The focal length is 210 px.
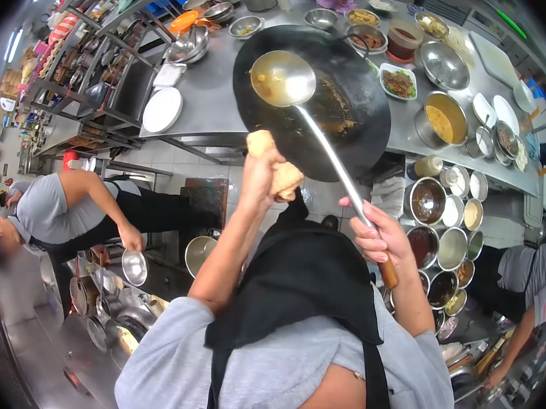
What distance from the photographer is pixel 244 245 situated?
0.38 m

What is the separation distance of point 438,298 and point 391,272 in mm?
561

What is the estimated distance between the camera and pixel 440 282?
0.56 metres

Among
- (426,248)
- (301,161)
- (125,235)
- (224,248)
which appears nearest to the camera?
(224,248)

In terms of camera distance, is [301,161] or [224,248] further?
[301,161]

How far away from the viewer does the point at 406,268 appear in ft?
1.01

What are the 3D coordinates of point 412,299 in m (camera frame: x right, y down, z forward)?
(0.267, 0.180, 0.305)

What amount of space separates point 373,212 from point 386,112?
15.61 inches

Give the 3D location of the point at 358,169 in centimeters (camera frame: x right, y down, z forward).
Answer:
(23.3, -9.6, 53.4)

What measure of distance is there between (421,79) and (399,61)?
0.376ft

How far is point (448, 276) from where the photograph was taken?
0.55 meters

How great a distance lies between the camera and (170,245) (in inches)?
73.86

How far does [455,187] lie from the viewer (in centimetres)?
55.9

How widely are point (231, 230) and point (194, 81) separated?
2.750ft

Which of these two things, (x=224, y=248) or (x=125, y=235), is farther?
(x=125, y=235)

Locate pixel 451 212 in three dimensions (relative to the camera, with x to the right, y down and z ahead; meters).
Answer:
(0.664, 0.026, 0.572)

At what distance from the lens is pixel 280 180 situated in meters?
0.36

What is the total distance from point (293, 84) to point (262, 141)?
165mm

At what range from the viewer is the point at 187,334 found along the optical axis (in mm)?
205

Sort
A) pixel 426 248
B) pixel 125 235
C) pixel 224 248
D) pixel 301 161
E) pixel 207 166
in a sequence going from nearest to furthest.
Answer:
pixel 224 248 → pixel 301 161 → pixel 426 248 → pixel 125 235 → pixel 207 166

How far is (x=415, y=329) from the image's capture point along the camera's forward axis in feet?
0.94

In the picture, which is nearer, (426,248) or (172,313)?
(172,313)

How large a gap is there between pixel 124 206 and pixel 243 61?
2.24 meters
